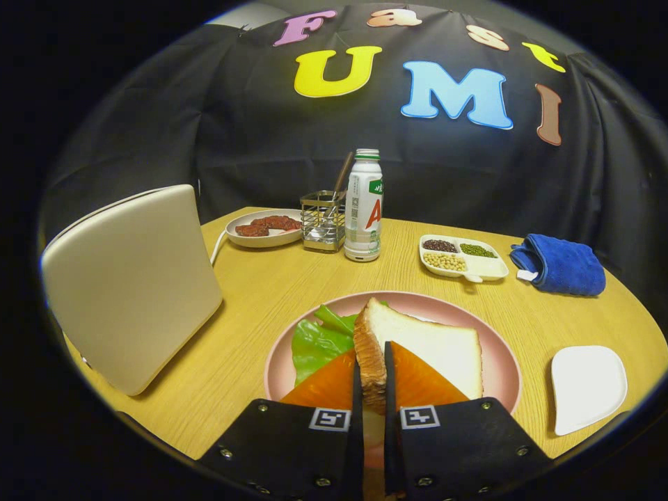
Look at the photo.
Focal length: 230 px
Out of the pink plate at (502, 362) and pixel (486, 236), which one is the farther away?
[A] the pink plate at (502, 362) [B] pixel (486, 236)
B
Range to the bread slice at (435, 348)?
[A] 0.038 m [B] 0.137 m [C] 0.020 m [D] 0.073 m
B
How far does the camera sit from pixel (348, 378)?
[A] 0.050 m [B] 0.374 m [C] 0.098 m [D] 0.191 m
C
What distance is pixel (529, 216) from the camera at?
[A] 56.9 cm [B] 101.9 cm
A
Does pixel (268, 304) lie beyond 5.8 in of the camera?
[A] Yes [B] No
A
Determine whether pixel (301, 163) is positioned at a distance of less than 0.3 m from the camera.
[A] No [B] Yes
A
